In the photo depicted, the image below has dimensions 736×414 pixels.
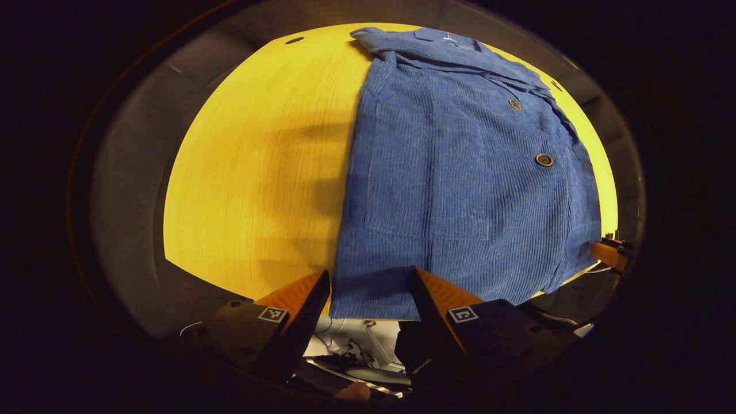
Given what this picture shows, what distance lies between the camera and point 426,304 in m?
0.100

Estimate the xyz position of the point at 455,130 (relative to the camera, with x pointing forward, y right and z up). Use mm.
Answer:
(147, 84, 90)

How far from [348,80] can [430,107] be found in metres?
0.109

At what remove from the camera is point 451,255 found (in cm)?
13.8

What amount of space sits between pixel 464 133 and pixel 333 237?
0.166 metres

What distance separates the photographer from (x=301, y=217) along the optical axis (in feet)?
0.509

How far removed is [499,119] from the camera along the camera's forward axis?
140 mm

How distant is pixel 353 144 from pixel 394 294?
5.97 inches

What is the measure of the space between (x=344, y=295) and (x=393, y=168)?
0.418 feet

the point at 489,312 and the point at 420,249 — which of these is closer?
the point at 489,312

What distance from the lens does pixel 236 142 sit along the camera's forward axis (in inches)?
6.74

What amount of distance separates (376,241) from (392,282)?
41mm

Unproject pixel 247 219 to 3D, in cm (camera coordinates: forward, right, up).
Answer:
(15.9, -12.3, -0.8)

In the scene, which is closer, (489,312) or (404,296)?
(489,312)

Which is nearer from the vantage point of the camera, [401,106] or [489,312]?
[489,312]

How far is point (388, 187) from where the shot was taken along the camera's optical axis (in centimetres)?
14.7

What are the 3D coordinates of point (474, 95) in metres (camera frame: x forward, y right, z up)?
(0.153, 0.129, 0.162)

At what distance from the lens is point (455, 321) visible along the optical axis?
64mm

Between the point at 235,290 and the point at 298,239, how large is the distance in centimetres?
11.8

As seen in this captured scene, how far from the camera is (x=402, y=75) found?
0.163 metres

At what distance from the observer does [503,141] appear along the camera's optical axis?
143mm
